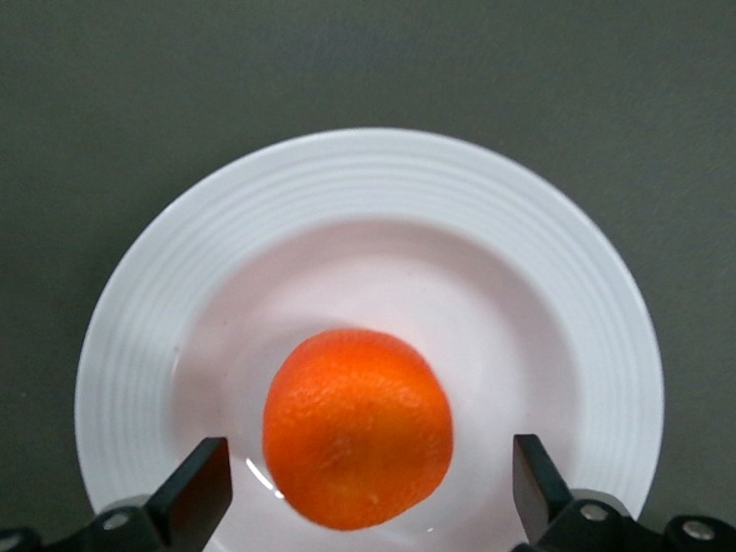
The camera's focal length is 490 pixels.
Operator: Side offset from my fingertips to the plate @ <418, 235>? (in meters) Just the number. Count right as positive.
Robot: 0.016
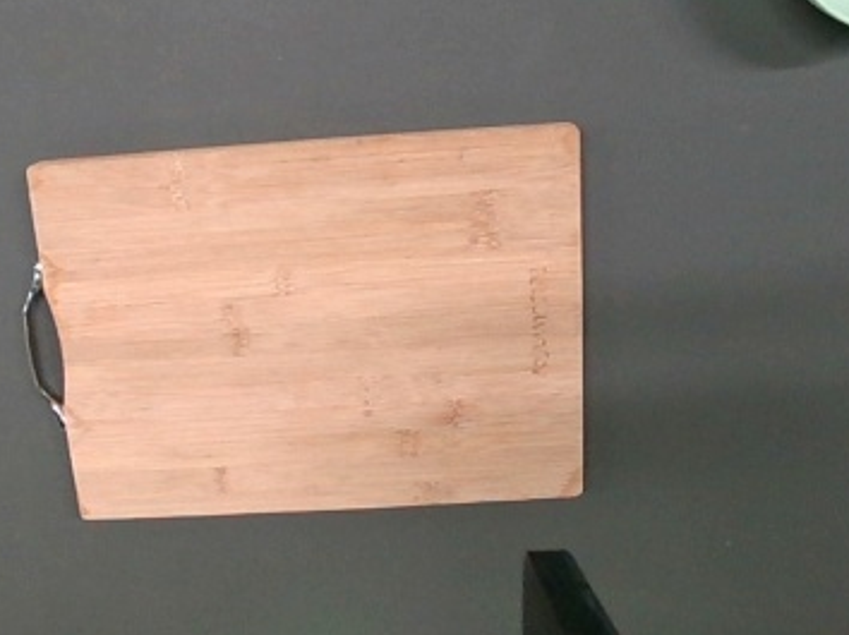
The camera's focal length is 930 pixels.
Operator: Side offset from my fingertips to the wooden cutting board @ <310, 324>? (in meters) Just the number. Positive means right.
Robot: 0.007
